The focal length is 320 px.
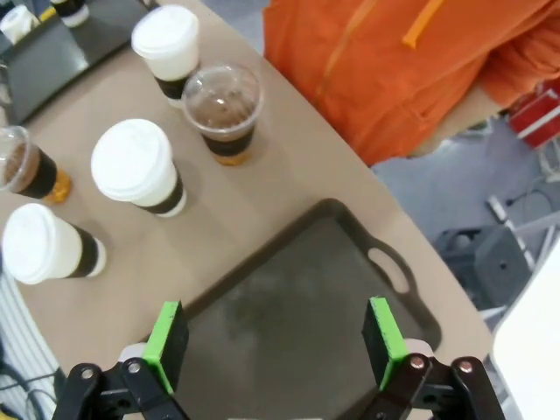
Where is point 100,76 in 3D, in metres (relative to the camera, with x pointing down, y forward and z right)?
(-0.271, 0.494, -0.345)

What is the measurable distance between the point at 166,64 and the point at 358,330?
17.87 inches

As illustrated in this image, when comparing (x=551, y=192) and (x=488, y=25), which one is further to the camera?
(x=551, y=192)

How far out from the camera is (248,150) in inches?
17.95

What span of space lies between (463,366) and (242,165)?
0.429 meters

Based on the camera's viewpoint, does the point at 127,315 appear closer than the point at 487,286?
Yes

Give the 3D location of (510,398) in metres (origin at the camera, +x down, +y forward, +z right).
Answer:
(0.364, 0.441, 0.464)

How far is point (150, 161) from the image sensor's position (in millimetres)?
292

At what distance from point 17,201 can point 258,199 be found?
44.8 cm

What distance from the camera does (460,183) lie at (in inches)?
62.05

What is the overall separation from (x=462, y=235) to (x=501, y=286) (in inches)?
17.65

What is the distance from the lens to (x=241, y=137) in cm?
37.6

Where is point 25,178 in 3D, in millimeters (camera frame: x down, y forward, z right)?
(-53, 320, -338)

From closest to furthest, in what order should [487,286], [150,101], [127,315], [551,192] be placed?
1. [127,315]
2. [150,101]
3. [487,286]
4. [551,192]

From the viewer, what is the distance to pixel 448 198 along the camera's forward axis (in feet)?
5.078

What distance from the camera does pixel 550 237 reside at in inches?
61.20

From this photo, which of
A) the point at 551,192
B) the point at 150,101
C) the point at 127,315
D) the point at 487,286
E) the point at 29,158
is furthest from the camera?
the point at 551,192

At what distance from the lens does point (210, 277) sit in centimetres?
43.6

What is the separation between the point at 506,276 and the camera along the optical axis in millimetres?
1036

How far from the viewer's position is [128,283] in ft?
1.393

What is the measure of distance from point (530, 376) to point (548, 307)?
152mm

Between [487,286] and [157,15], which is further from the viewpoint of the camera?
[487,286]

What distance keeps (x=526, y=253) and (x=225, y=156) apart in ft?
6.483
